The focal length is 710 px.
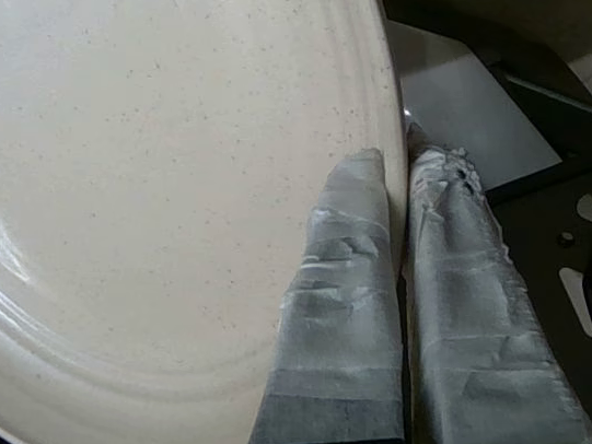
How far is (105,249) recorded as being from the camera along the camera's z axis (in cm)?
21.9

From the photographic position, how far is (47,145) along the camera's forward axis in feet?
0.71

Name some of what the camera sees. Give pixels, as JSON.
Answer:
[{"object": "cream dish", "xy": [73, 135]}]

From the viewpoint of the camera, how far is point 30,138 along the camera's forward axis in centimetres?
21.7

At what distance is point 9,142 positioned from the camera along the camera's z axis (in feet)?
0.72
